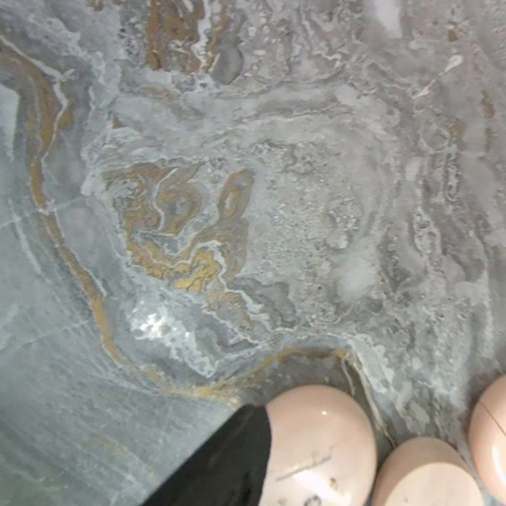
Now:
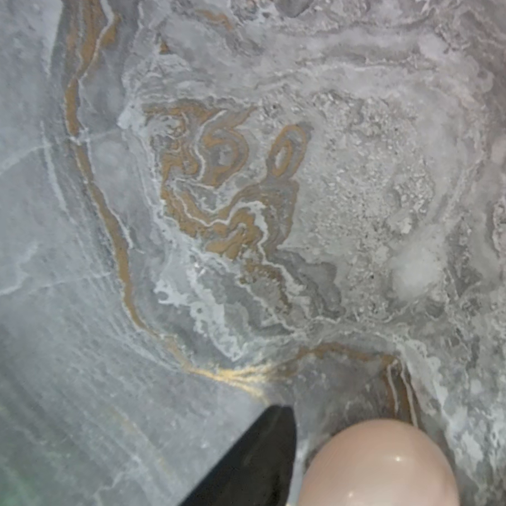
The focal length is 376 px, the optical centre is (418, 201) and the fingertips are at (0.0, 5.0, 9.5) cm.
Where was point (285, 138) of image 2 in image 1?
[231, 184]
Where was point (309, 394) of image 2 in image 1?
[278, 394]
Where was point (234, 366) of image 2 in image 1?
[209, 382]
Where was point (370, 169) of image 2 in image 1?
[307, 200]
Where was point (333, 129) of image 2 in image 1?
[272, 172]
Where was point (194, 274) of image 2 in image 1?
[165, 309]
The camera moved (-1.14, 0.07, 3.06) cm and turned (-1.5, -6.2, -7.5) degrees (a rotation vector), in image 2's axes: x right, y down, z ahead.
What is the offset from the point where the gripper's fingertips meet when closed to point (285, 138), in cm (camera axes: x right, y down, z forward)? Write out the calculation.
Match in image 1: (231, 184)
Lens distortion: small, but non-square pixels can throw off triangulation
Estimated depth ≈ 12.0 cm
Right of the camera = (x - centre x) * depth / focal length = (285 - 418) * 12.0 / 376 = -4.2 cm
Down from the camera = (y - centre y) * depth / focal length = (138 - 201) * 12.0 / 376 = -2.0 cm
Offset = (right, down, depth) - fingertips = (-4.2, -2.0, 12.0) - (0.0, 5.0, 9.5) = (-4.2, -7.0, 2.5) cm
Would the fingertips close on that exact spot? no
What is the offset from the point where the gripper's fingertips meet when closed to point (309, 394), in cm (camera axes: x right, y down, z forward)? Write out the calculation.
Match in image 1: (278, 394)
Lens distortion: small, but non-square pixels can throw off triangulation
Estimated depth ≈ 12.1 cm
Right of the camera ≈ -3.5 cm
Down from the camera ≈ 5.8 cm
Offset = (right, down, depth) - fingertips = (-3.5, 5.8, 12.1) - (0.0, 5.0, 9.5) = (-3.5, 0.8, 2.6) cm
Would the fingertips close on that exact spot? no
